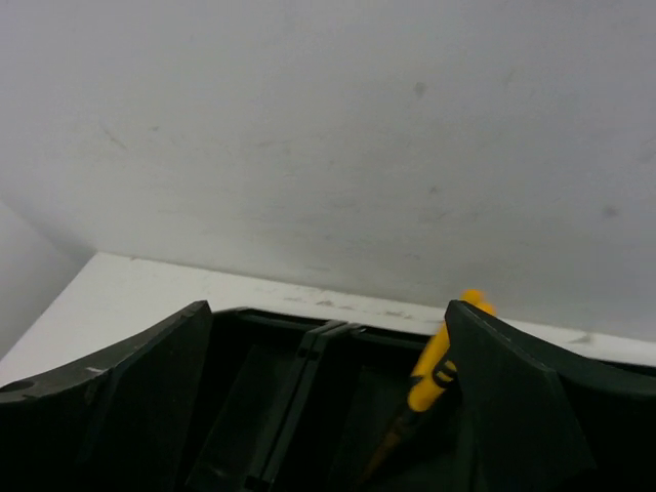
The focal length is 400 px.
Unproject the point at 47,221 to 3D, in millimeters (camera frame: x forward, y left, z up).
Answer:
(604, 432, 41)

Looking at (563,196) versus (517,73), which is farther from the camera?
(563,196)

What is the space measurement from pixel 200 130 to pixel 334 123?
0.388ft

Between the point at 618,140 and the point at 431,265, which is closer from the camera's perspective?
the point at 618,140

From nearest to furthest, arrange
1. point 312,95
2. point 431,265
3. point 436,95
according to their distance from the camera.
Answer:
point 436,95
point 312,95
point 431,265

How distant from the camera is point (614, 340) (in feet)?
1.010

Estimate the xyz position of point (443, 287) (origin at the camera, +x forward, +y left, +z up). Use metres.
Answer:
(0.348, -0.095, -0.033)

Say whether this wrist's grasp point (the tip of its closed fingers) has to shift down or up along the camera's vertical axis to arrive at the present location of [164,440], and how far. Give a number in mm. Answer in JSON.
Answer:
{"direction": "down", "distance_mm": 28}

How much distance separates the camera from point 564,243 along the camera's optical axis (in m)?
0.258

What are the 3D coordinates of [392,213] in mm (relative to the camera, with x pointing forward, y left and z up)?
(299, -44, 26)

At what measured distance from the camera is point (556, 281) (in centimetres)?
28.8

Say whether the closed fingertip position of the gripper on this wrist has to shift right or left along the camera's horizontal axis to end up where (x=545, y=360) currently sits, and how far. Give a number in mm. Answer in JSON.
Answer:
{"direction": "right", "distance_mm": 49}

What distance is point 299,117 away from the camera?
0.862 feet

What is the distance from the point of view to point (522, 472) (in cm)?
9.2

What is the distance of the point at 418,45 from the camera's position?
0.199 metres

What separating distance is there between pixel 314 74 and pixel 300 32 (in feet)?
0.079

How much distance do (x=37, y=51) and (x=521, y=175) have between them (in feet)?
1.208

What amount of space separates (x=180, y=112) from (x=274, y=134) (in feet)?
0.260

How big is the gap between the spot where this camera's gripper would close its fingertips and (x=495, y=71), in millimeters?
143

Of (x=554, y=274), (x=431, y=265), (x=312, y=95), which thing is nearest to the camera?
(x=312, y=95)

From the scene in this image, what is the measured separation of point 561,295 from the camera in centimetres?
29.8

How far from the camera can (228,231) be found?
1.363 ft

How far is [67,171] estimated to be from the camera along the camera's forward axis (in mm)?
452

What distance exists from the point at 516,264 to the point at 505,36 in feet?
0.536

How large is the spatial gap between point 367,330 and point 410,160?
0.502 feet

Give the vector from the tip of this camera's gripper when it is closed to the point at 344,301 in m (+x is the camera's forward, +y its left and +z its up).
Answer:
(0.263, -0.014, -0.031)
